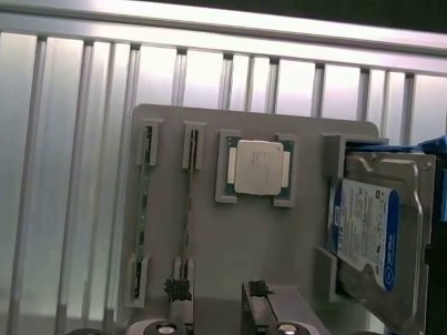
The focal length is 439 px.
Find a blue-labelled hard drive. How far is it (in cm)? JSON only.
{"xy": [374, 235], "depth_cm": 27.3}
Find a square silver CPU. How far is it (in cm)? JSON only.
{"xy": [258, 166], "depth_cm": 35.1}
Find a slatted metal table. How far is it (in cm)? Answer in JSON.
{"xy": [21, 193], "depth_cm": 36.4}
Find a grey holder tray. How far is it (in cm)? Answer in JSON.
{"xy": [219, 242], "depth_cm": 36.0}
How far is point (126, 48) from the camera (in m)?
0.373
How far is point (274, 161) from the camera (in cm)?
35.1
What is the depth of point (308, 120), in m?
0.368
